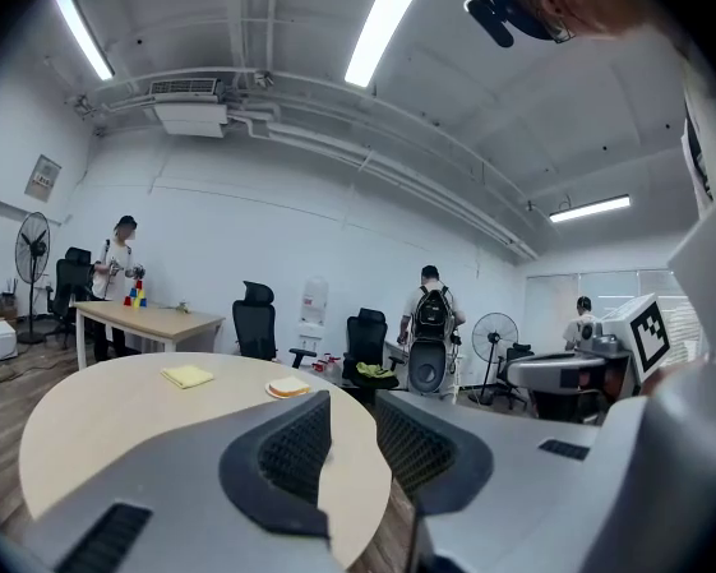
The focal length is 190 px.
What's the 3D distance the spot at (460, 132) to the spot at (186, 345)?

around 427cm

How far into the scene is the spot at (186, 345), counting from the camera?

around 153cm

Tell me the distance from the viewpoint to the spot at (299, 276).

around 206cm

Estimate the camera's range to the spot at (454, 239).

around 288cm

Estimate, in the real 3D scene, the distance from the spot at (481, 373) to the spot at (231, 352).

around 389cm

